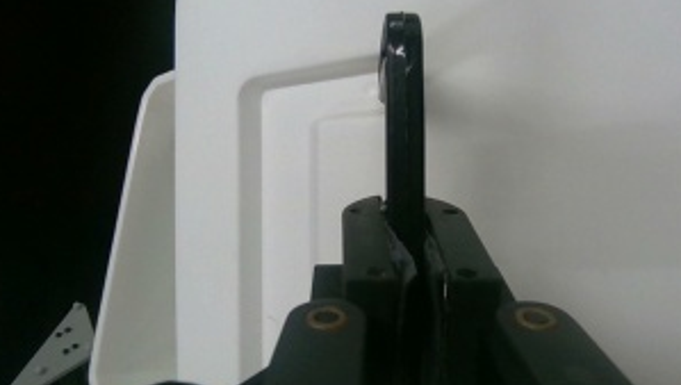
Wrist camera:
Compare the depth of the spot at pixel (249, 7) and the spot at pixel (146, 233); which is closer to the camera? Answer: That's the spot at pixel (249, 7).
